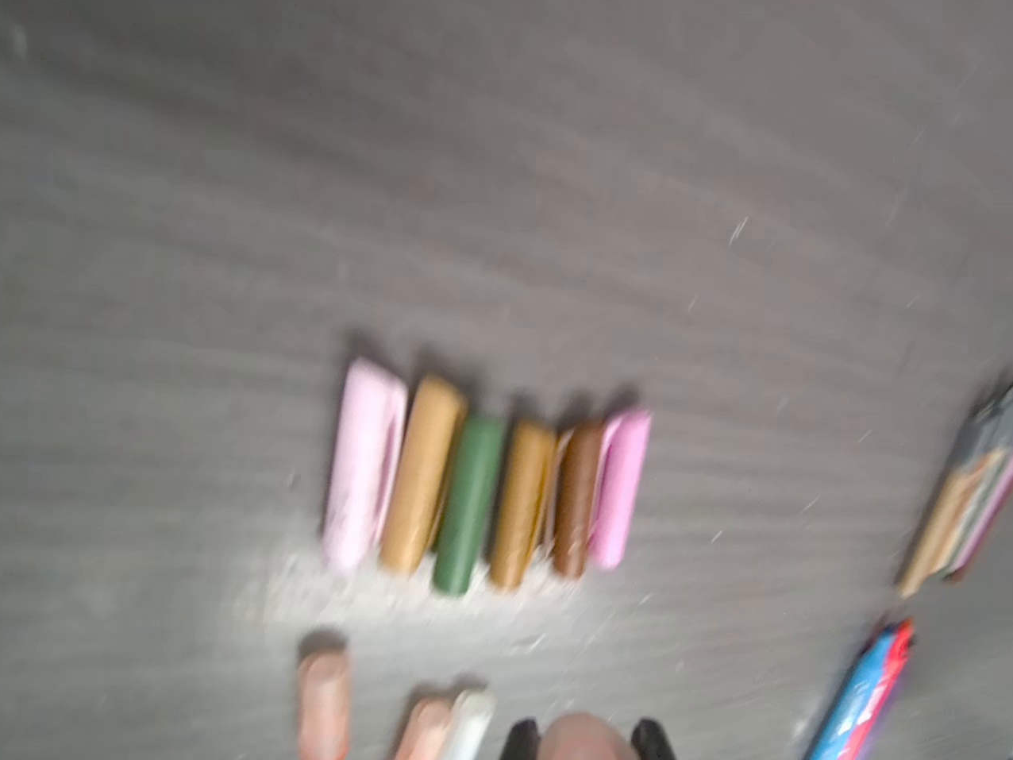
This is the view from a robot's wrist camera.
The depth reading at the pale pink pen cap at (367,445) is 15 centimeters.
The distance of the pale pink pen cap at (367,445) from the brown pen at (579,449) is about 7 centimeters.
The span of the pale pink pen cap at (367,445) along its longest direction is 6 centimeters.
